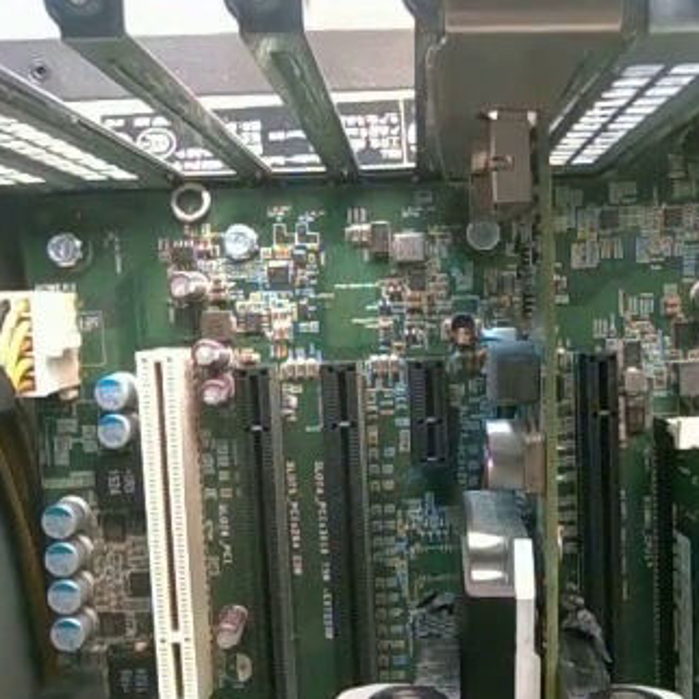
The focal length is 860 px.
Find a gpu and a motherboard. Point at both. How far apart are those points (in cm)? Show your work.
Gpu: at (504, 624), depth ≈ 12.8 cm
Motherboard: at (357, 472), depth ≈ 20.9 cm
Difference in the image plane ≈ 3.5 cm
Depth difference = 20.9 - 12.8 = 8.1 cm
Straight-line distance = sqrt(difference in the image plane^2 + depth difference^2) = sqrt(3.5^2 + 8.1^2) = 8.8 cm
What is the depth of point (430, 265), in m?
0.21
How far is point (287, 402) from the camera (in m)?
0.21
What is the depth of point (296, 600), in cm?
21.1
